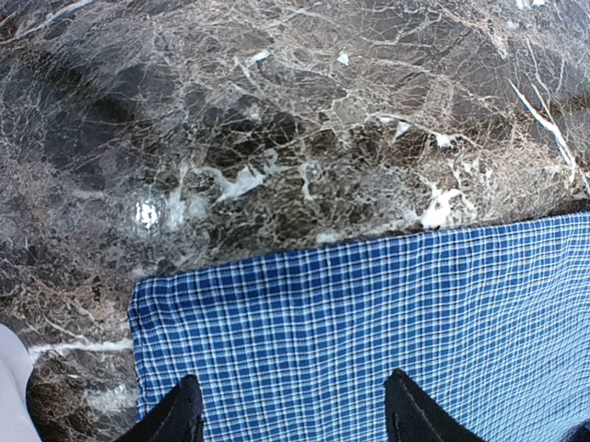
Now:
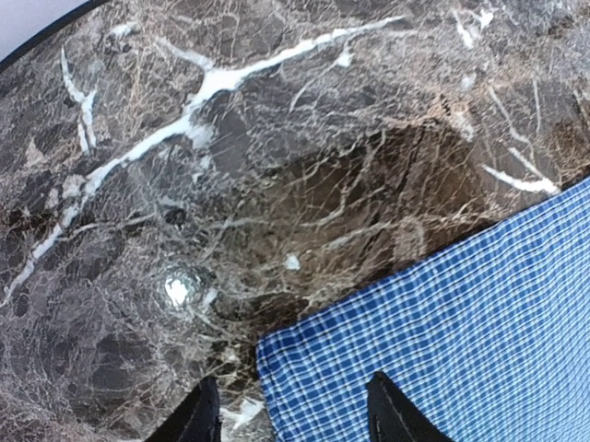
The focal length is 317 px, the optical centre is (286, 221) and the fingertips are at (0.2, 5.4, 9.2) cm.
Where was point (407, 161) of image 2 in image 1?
[452, 41]
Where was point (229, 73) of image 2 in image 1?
out of view
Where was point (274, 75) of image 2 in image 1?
out of view
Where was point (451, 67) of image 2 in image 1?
[501, 10]
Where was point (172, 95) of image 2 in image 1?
out of view
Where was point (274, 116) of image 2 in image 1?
out of view
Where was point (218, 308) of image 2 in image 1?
[263, 66]
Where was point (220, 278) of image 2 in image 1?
[277, 45]
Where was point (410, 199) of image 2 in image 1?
[449, 65]
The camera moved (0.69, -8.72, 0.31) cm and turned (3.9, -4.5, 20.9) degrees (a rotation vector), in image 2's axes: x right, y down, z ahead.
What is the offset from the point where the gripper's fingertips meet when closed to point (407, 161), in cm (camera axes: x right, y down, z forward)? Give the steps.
In image 1: (452, 41)
Lens distortion: too large to triangulate
Depth ~ 13.1 cm
Right of the camera ~ 5.3 cm
Down from the camera ~ -2.7 cm
From the fingertips = (right, down, depth) - fingertips = (5.3, -2.7, 13.1) - (0.2, 5.4, 9.2) = (5.1, -8.1, 3.9) cm
If I closed now, would that point be between the fingertips? no
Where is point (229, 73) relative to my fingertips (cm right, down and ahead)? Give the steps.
In image 1: out of view, so can't triangulate
Depth ~ 12.9 cm
Right of the camera ~ -2.6 cm
Down from the camera ~ -6.6 cm
From the fingertips = (right, down, depth) - fingertips = (-2.6, -6.6, 12.9) - (0.2, 5.4, 9.2) = (-2.8, -12.0, 3.7) cm
If I closed now, would that point be between the fingertips? no
